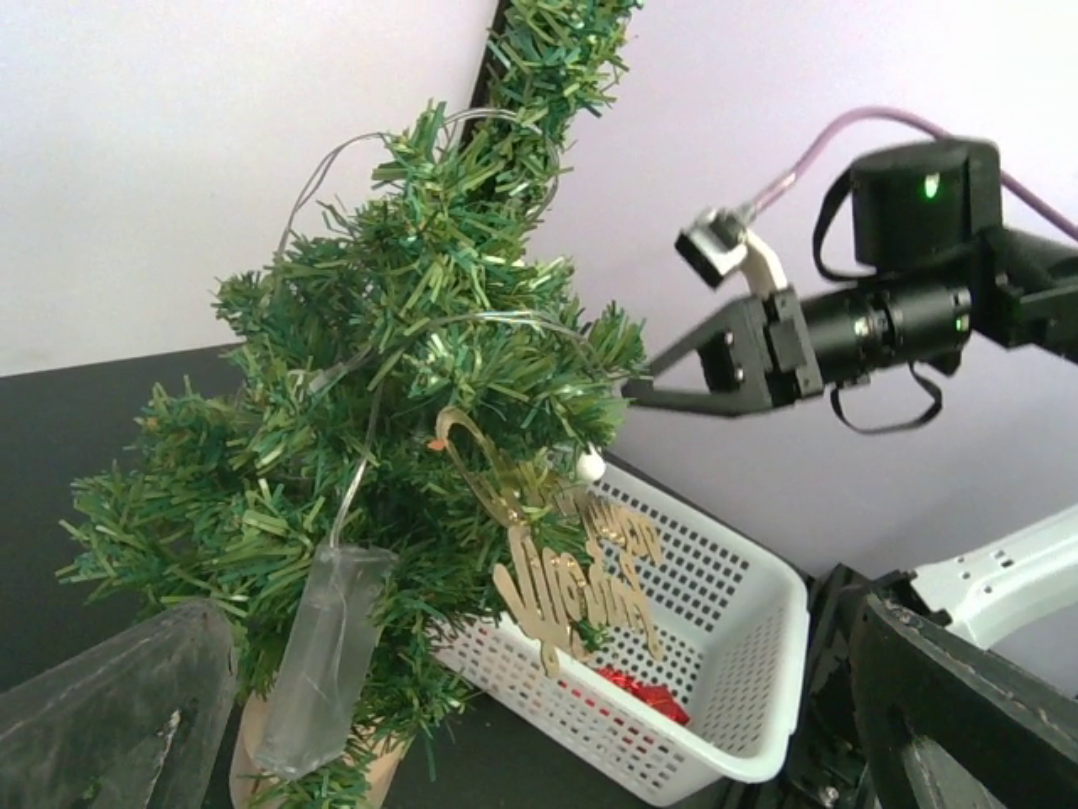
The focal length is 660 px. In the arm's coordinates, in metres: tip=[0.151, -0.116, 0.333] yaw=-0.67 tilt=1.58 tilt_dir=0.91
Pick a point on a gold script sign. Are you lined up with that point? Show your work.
Gold script sign: pixel (551, 594)
Going straight down, the gripper lands: below the picture
Gap right in the picture ≈ 0.020 m
Gap up in the picture ≈ 0.084 m
Picture right, in the arm's axes = (cos(yaw), sin(yaw)) = (cos(-0.67), sin(-0.67)) = (0.784, -0.621)
Picture up, in the arm's axes = (-sin(yaw), cos(yaw)) = (0.621, 0.784)
Move = gap right * picture right + gap up * picture up = 0.020 * (0.784, -0.621) + 0.084 * (0.621, 0.784) = (0.068, 0.053) m
Goal = tip + move = (0.151, -0.116) + (0.068, 0.053) = (0.219, -0.063) m
Length of the move = sqrt(0.068^2 + 0.053^2) = 0.086 m
Lined up (within 0.02 m)? 0.086 >= 0.02, so no
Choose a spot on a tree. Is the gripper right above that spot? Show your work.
Tree: pixel (416, 310)
Going straight down, the gripper lands: below the picture
Gap right in the picture ≈ -0.044 m
Gap up in the picture ≈ 0.135 m
Picture right, in the arm's axes = (cos(yaw), sin(yaw)) = (cos(-0.67), sin(-0.67)) = (0.784, -0.621)
Picture up, in the arm's axes = (-sin(yaw), cos(yaw)) = (0.621, 0.784)
Move = gap right * picture right + gap up * picture up = -0.044 * (0.784, -0.621) + 0.135 * (0.621, 0.784) = (0.049, 0.133) m
Goal = tip + move = (0.151, -0.116) + (0.049, 0.133) = (0.200, 0.017) m
Length of the move = sqrt(0.049^2 + 0.133^2) = 0.142 m
Lined up (within 0.02 m)? 0.142 >= 0.02, so no
